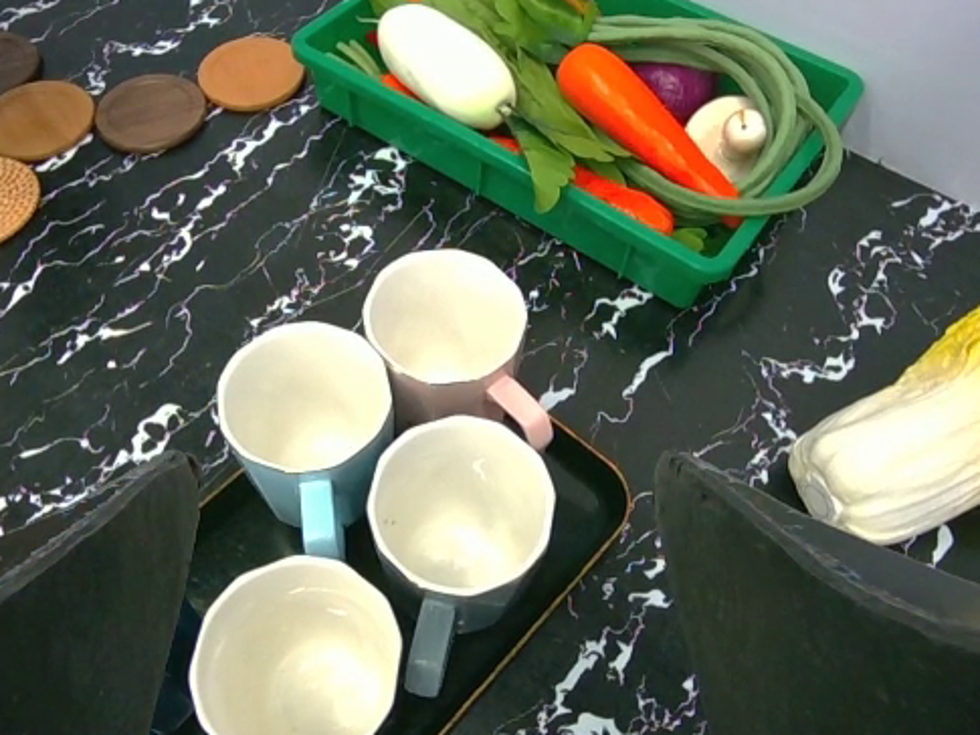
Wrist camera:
- A vertical partition drawn in the image halfway between the yellow cabbage and the light blue cup seen at (302, 396) splits the picture in two. Which part holds the yellow cabbage: right or left?
[1] right [2] left
- 1
- Taking x to grow rightward, would the offset dx = x_centre - x_object for the light blue cup seen at (302, 396) be positive or negative?
[1] positive [2] negative
- 1
- What sign is the yellow cabbage's horizontal offset from centre if leftward counts as positive, positive or negative?
[1] negative [2] positive
- 1
